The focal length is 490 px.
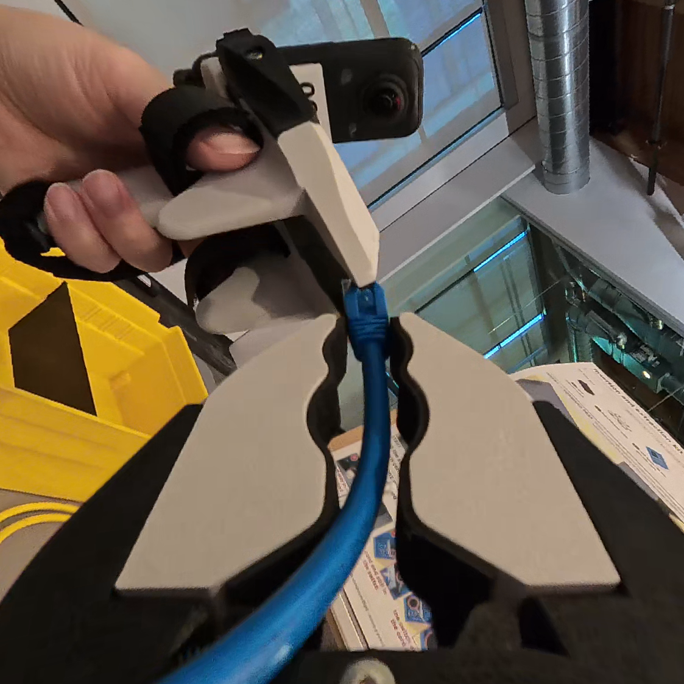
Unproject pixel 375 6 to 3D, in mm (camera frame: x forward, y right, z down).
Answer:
(2857, 216, -1946)

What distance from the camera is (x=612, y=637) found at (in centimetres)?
5.6

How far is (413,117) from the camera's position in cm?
25.0

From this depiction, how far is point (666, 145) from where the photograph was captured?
327.1cm

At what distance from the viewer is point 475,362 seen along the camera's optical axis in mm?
106

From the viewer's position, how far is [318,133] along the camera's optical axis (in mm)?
152

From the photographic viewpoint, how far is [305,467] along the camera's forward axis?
0.082 meters

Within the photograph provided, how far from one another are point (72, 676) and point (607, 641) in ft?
0.201

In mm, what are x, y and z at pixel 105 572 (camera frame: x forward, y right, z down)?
(68, -31, 31)

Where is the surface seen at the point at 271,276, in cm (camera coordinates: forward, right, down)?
(19.5, -2.6, -2.6)

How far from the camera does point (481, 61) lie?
10.930 feet

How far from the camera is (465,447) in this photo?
3.30 inches

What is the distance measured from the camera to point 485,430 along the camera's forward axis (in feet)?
0.286
